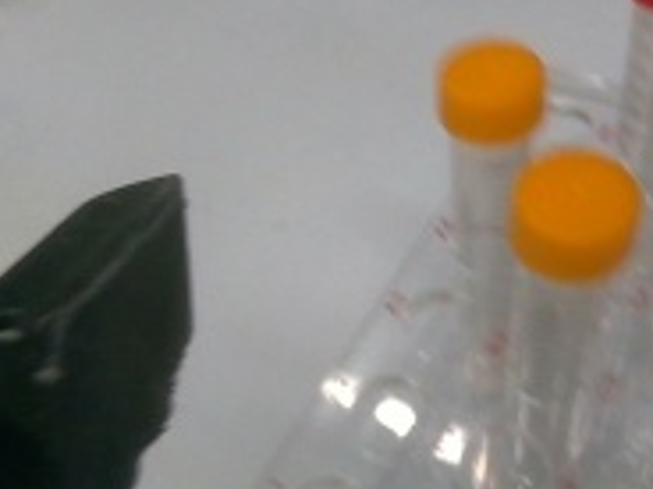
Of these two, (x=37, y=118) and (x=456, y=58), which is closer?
(x=456, y=58)

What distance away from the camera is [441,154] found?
0.30 meters

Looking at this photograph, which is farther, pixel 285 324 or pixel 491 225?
pixel 285 324

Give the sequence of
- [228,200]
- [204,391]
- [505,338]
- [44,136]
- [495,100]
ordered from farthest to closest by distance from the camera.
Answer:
[44,136]
[228,200]
[204,391]
[505,338]
[495,100]

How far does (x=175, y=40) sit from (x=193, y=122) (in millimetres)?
65

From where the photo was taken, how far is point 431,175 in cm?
29.6

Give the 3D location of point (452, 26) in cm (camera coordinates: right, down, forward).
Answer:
(6.0, -10.4, 35.7)

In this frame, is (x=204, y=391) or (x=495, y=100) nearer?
(x=495, y=100)

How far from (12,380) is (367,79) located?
28.8 centimetres

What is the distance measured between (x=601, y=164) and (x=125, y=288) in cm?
7.9

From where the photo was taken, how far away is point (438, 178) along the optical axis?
0.29 metres

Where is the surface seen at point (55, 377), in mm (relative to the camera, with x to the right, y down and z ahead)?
(-22, 11, 67)

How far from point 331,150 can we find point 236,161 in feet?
0.13

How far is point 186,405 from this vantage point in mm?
246

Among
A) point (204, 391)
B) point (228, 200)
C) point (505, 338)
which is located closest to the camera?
point (505, 338)

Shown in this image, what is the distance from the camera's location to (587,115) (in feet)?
0.68

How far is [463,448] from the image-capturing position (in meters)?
0.19

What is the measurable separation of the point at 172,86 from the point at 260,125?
5.4 centimetres

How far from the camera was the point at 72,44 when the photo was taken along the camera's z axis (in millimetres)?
384

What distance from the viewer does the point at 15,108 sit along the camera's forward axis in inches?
13.99

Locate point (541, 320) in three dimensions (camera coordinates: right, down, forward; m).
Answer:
(0.039, 0.014, 0.136)

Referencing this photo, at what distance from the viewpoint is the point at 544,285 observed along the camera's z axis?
0.12 metres
